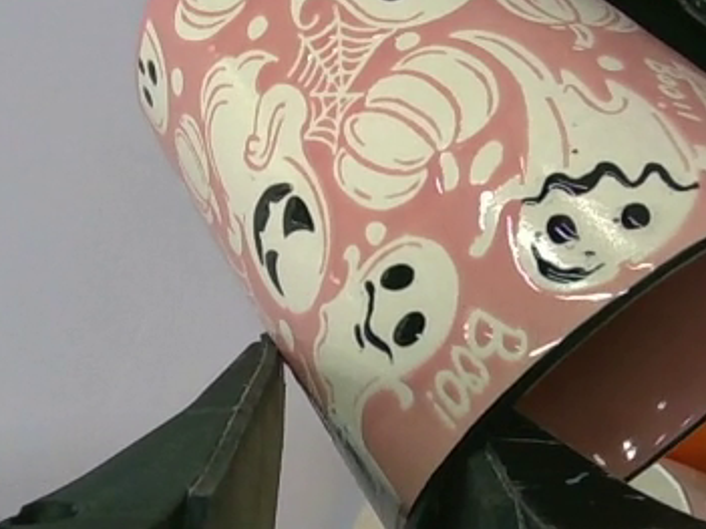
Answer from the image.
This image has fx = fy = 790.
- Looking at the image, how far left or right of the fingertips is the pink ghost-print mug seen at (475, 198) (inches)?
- right 0.6 in
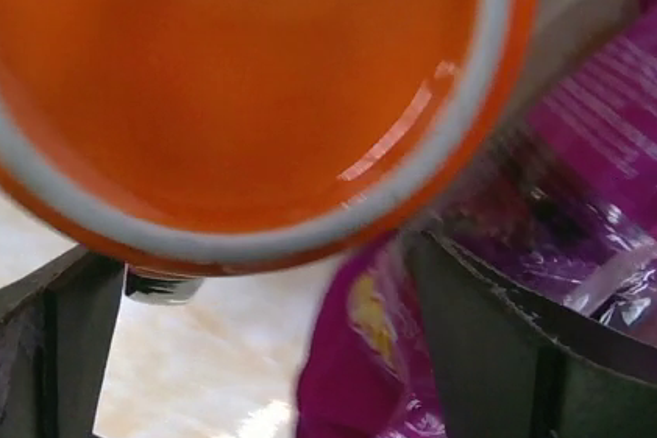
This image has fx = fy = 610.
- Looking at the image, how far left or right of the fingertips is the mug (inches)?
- left 0.2 in
